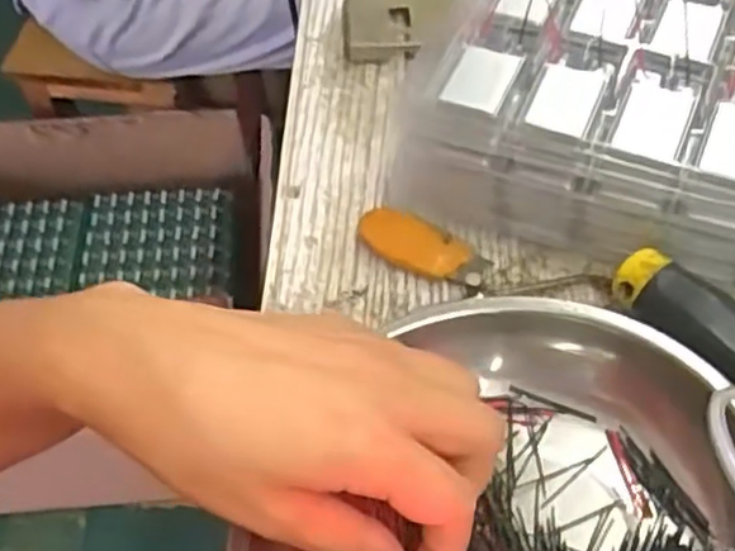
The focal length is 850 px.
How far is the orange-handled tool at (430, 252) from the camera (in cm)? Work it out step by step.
Edges: (359, 219), (484, 282)
Real span parallel to the image plane ≈ 6.4 cm
Apparent span = √((484 - 359)² + (282 - 219)²) = 140 px
Distance from the camera = focal length × real span / apparent span = 850 × 6.4 / 140 = 38.9 cm
